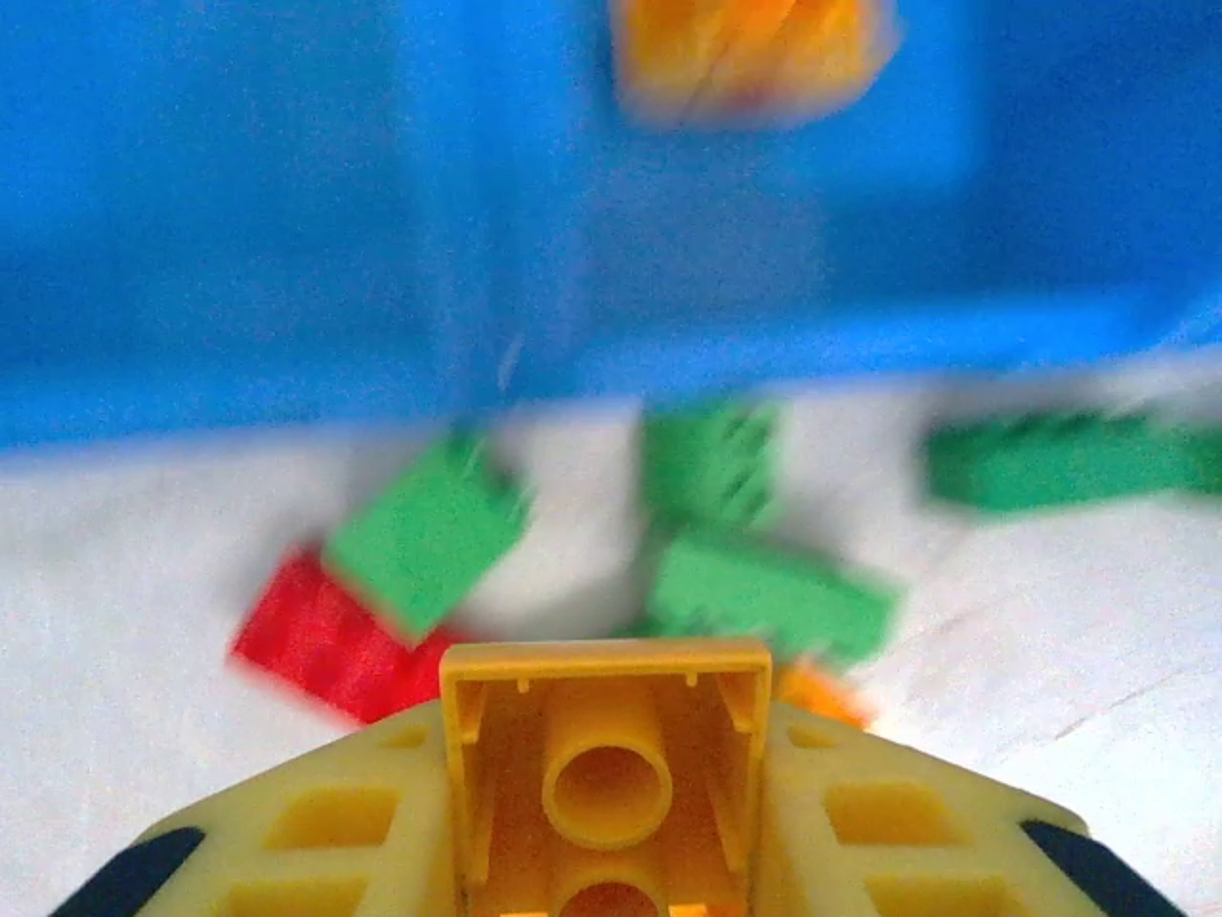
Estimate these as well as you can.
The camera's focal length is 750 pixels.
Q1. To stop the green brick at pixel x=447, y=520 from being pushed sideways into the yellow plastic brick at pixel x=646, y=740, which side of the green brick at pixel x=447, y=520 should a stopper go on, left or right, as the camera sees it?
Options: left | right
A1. right

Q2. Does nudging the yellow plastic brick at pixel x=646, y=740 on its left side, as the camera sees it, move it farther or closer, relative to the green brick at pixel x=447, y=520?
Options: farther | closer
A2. farther

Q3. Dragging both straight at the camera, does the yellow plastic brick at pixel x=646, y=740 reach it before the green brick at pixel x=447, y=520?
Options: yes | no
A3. yes

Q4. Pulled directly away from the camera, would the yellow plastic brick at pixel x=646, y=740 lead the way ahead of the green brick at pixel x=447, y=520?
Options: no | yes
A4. no

